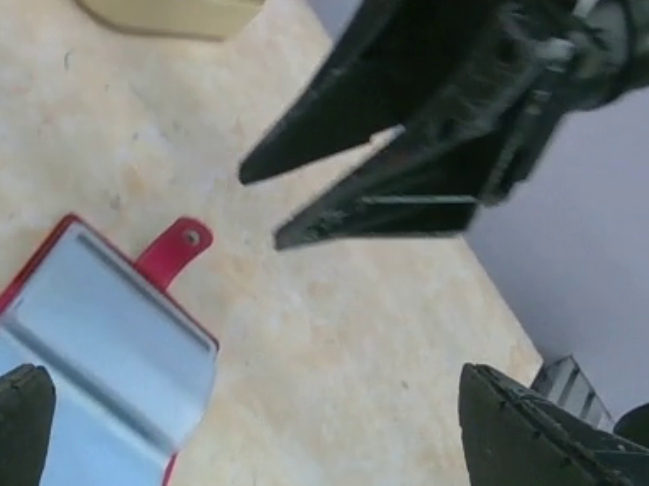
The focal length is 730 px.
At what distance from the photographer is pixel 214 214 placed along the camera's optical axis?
449 mm

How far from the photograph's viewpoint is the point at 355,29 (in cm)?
28.1

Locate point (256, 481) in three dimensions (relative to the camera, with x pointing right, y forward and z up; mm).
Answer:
(-34, 353, -118)

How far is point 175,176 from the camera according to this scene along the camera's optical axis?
1.440 feet

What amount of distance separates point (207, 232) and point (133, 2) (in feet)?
0.585

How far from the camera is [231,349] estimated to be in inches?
15.43

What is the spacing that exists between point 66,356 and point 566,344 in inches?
25.76

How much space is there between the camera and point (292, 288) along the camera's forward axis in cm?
47.1

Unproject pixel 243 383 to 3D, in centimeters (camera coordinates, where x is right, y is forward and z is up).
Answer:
(-4.4, 38.5, -7.5)

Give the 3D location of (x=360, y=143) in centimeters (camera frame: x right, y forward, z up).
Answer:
(1.4, 31.7, 4.2)

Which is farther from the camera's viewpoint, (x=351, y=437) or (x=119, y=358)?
(x=351, y=437)

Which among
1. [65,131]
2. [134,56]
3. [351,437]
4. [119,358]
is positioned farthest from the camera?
[134,56]

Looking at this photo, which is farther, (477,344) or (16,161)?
(477,344)

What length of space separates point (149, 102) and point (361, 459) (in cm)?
25.6

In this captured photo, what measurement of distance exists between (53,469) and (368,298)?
12.37 inches

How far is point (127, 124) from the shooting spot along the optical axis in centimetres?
43.0

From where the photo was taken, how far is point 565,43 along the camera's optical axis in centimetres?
23.0

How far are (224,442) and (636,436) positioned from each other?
0.285 meters

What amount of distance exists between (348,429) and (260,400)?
75 millimetres

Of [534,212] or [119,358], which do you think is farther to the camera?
[534,212]

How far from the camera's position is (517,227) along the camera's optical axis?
0.823m

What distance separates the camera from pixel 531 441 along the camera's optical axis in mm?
112

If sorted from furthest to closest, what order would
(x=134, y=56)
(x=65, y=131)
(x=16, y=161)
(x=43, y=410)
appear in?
(x=134, y=56) > (x=65, y=131) > (x=16, y=161) > (x=43, y=410)
